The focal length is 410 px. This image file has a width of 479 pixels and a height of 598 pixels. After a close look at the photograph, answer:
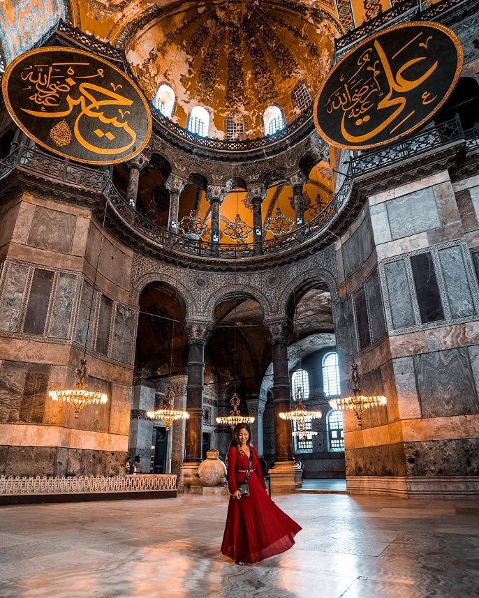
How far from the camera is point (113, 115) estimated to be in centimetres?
1236

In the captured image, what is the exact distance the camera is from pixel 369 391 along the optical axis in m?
10.2

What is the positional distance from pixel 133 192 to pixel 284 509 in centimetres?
1067

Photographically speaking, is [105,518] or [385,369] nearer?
[105,518]

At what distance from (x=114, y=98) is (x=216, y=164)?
4885mm

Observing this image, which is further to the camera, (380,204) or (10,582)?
(380,204)

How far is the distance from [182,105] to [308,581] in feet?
56.5

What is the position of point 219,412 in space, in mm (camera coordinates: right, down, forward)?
(-971, 5556, 20105)

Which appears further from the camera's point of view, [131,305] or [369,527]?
[131,305]

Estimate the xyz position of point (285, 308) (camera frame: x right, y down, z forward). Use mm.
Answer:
(1554, 303, 13781)

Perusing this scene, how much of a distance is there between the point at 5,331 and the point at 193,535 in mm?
7213

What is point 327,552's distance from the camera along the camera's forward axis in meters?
3.34

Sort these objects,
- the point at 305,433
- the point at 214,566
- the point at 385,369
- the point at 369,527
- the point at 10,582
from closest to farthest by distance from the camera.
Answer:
the point at 10,582, the point at 214,566, the point at 369,527, the point at 385,369, the point at 305,433

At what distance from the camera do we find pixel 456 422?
8.21 m

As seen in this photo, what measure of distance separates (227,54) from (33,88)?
28.8ft

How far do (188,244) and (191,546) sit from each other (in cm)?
1184

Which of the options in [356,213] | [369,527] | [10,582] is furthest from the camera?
[356,213]

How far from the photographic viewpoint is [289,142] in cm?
1575

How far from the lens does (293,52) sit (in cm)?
1621

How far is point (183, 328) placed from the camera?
1532cm

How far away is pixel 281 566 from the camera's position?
2926 millimetres

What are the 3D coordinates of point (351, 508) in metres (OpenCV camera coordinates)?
(1.86, 3.47, 6.83)

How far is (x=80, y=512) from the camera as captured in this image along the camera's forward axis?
6415 mm
